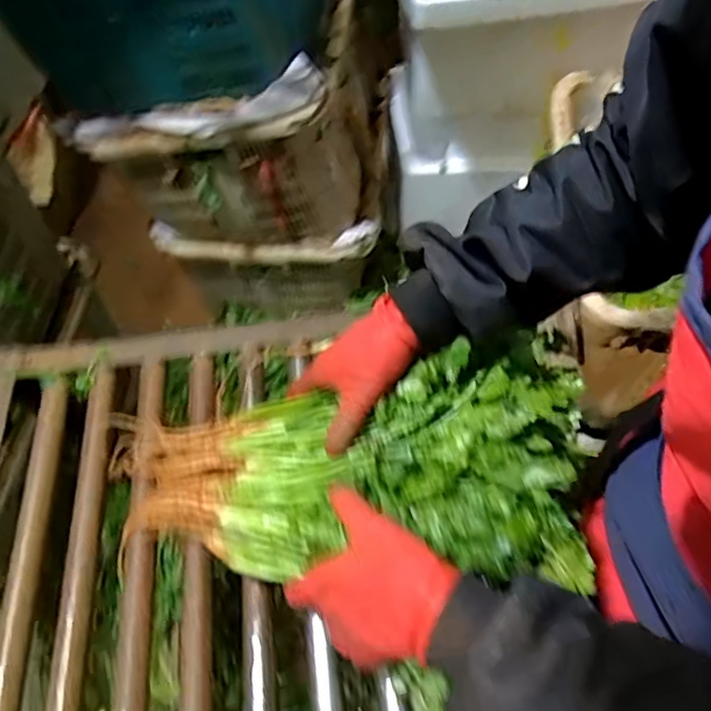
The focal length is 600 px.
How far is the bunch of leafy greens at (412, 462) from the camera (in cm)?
46.5
